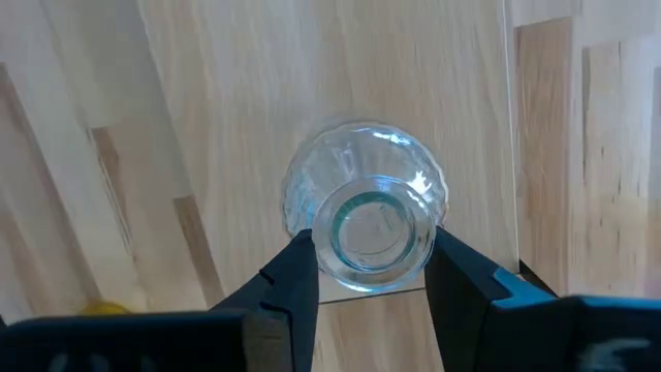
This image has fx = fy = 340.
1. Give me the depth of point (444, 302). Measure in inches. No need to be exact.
3
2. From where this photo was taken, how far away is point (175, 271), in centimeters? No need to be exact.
27
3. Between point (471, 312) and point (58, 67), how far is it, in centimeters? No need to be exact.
30
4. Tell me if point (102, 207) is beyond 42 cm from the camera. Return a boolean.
false
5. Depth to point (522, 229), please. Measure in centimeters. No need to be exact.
26
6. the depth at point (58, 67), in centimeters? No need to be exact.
23
